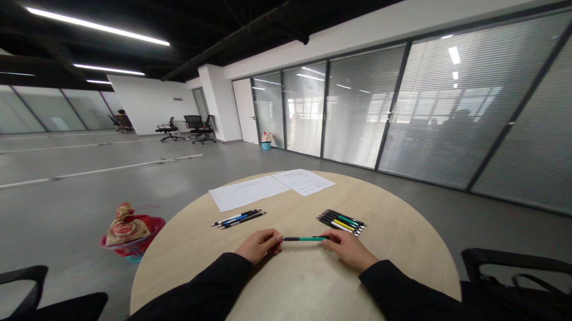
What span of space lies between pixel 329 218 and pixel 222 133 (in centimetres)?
616.1

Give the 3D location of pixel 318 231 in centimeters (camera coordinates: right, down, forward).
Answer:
(9.6, 27.3, 44.8)

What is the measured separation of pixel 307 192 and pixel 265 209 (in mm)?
204

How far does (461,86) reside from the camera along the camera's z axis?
517.7 centimetres

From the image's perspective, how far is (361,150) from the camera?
17.035 feet

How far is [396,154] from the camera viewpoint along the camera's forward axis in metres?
2.588

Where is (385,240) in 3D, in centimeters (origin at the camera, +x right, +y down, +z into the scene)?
(28.4, 30.4, 41.4)

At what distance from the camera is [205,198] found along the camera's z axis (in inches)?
26.69

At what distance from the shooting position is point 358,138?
631.4cm

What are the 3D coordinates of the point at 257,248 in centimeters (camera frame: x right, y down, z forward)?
(-6.3, 26.7, 36.8)

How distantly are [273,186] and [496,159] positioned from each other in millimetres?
2523

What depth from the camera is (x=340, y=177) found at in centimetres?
89.1

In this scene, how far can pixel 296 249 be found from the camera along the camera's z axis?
415 mm

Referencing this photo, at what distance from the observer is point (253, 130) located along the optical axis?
5.262 m

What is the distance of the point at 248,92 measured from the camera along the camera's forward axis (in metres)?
4.670
